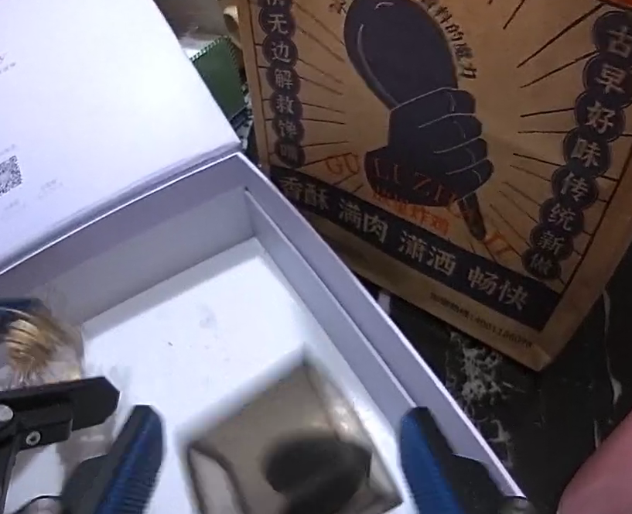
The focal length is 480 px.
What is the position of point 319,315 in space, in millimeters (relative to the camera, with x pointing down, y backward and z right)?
(26, -210, 1)

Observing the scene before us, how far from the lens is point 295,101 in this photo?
7.25 inches

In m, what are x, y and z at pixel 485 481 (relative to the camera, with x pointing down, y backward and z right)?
(0.044, -0.084, 0.035)

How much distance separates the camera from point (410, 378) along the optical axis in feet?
0.492

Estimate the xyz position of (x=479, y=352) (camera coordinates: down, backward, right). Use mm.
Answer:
(42, -203, 74)

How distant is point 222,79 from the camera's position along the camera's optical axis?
0.307 m

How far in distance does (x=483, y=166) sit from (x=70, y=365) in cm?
17.1

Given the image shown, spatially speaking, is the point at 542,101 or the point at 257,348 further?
the point at 257,348

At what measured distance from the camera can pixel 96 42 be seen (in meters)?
0.230

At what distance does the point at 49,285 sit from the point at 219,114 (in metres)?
0.117

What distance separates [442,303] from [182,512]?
140 millimetres

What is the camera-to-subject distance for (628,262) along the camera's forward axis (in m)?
0.227

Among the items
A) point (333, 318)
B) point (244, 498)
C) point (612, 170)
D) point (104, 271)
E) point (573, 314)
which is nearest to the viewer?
point (244, 498)

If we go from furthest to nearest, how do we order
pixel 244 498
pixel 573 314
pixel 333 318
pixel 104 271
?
1. pixel 104 271
2. pixel 333 318
3. pixel 573 314
4. pixel 244 498

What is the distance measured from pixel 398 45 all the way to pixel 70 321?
202 mm

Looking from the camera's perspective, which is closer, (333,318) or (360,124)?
(360,124)

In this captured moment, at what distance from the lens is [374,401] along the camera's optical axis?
0.613ft

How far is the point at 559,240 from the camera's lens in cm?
14.4

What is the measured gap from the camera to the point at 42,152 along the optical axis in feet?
0.671

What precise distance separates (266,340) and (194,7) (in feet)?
0.694

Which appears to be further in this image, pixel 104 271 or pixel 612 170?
pixel 104 271

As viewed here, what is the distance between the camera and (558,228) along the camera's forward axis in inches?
5.56

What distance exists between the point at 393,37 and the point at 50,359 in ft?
0.549
